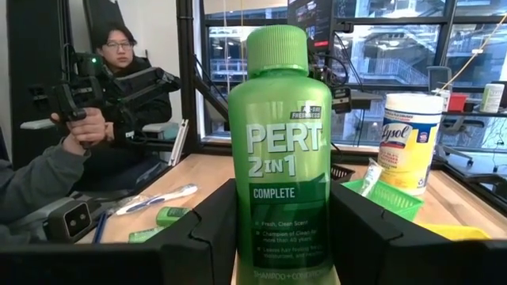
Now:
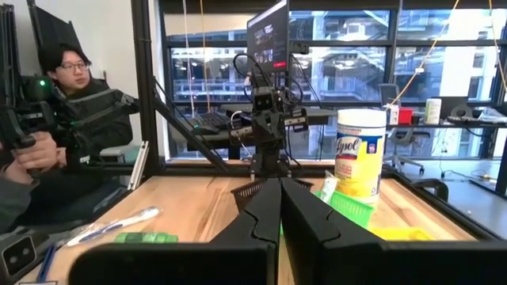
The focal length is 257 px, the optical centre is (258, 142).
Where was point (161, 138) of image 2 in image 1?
[198, 116]
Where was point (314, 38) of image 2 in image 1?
[356, 16]
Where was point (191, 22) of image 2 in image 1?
[229, 0]
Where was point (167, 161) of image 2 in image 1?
[203, 139]
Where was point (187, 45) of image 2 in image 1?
[225, 23]
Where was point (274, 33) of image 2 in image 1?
[317, 10]
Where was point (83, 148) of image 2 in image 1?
[128, 123]
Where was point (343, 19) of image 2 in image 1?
out of view
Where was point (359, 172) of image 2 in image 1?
[406, 161]
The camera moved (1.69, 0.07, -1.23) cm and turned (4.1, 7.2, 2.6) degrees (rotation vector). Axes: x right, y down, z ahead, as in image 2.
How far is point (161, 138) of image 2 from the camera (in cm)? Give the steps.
In image 1: (198, 116)
Lens distortion: small
With the camera's turn undone = (198, 116) rotated by (-4.1, -7.2, -2.6) degrees = (162, 137)
Parallax in x = 162 − 161 = 1 px, too small to triangulate
Depth ≈ 81.6 cm
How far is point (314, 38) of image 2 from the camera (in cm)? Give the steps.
In image 1: (356, 16)
Lens distortion: small
With the camera's turn undone = (356, 16) rotated by (-4.1, -7.2, -2.6) degrees = (313, 39)
Parallax in x = 313 − 314 = -1 px, too small to triangulate
Depth ≈ 357.1 cm
